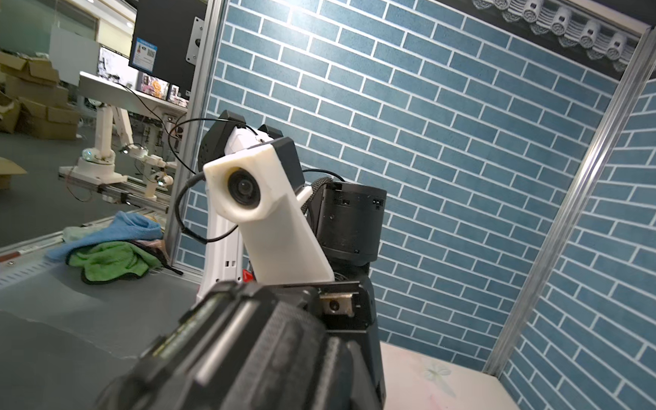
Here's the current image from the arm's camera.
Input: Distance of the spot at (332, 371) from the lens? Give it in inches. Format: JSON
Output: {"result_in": 3.0}
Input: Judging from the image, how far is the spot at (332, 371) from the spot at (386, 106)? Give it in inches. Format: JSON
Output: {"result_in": 26.2}
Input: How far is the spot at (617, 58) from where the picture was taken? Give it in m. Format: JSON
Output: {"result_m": 0.621}
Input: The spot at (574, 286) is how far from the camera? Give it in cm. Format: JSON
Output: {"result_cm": 63.7}
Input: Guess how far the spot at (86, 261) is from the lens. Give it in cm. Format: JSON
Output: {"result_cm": 58.2}
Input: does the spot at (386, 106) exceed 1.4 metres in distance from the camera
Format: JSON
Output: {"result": false}
